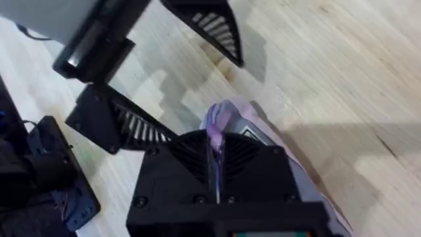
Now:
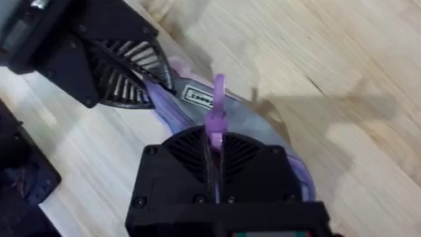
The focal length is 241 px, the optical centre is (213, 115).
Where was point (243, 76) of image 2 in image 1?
[302, 128]
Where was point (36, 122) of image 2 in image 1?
[84, 148]
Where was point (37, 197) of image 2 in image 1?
[75, 223]
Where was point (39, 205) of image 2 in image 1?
[76, 231]
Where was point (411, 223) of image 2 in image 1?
out of view
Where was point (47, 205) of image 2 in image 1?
[82, 231]
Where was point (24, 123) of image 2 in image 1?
[73, 147]
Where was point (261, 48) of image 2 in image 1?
[324, 100]
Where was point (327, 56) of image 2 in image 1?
[404, 117]
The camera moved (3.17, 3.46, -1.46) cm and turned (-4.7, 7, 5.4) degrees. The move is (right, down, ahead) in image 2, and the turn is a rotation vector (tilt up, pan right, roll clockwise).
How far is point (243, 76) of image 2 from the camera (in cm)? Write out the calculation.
Same point in image 1: (302, 128)
Lens distortion: small
Corrected for the turn = (302, 128) rotated by (4.7, -7, -5.4) degrees = (270, 101)
Parallax in x = 270 − 243 = 27 px
Pixels from centre = 270 − 213 = 57 px
Depth = (focal length × move right − pixels from centre × move ahead) / parallax = (241 × 3.17 − 57 × (-1.46)) / 27 = (763.97 − (-83.22)) / 27 = 847.19 / 27 = 31.4 cm
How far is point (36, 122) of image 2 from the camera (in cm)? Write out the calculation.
Same point in image 1: (84, 148)
Lens distortion: small
Corrected for the turn = (84, 148) rotated by (4.7, -7, -5.4) degrees = (48, 144)
Parallax in y = 144 − 122 = 22 px
Pixels from centre = 144 − 115 = 29 px
Depth = (focal length × move down − pixels from centre × move ahead) / parallax = (241 × 3.46 − 29 × (-1.46)) / 22 = (833.86 − (-42.34)) / 22 = 876.2 / 22 = 39.8 cm
